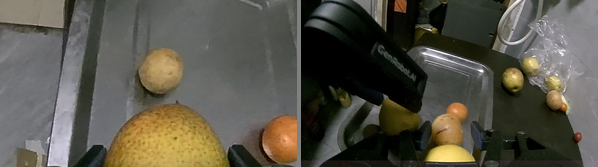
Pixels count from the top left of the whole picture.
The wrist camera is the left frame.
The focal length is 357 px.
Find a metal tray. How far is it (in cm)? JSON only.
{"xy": [212, 22], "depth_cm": 27.8}
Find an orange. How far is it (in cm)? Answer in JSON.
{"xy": [285, 139], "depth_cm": 21.9}
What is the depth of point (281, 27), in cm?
30.8
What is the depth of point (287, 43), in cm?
30.1
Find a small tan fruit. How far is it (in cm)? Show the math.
Position in the image: (159, 71)
Opposite edges: (147, 91), (175, 51)
Size in pixels = sqrt((175 - 147)^2 + (91 - 51)^2) = 49 px
True size: about 2.9 cm
Depth = focal length * true size / size in pixels = 357 * 2.9 / 49 = 21.1 cm
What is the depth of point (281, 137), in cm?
22.0
